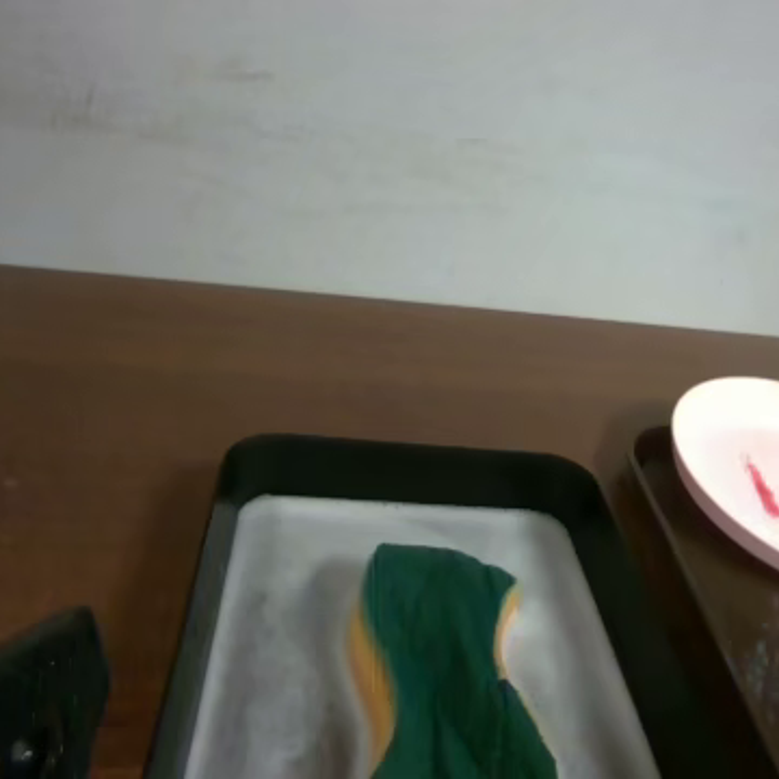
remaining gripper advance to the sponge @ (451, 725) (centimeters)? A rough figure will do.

I'd say 10 cm.

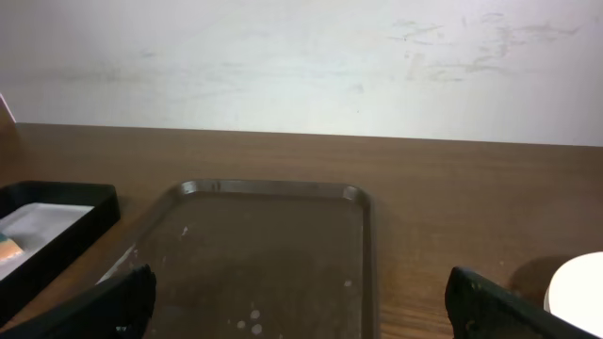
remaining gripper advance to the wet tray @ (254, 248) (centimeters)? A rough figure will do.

I'd say 21 cm.

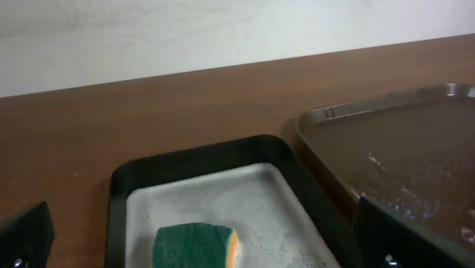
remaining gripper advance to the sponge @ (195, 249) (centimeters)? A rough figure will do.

I'd say 9 cm.

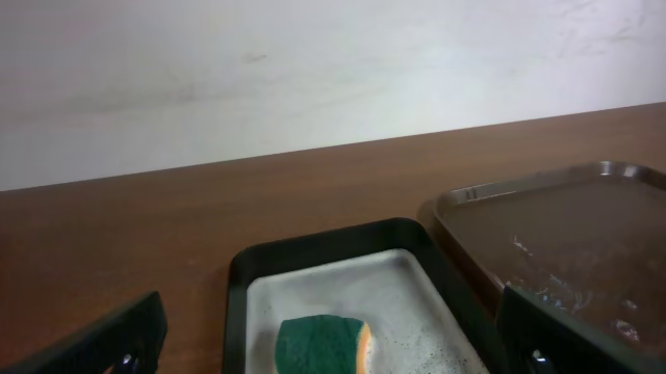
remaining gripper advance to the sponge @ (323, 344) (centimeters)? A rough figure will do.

I'd say 9 cm.

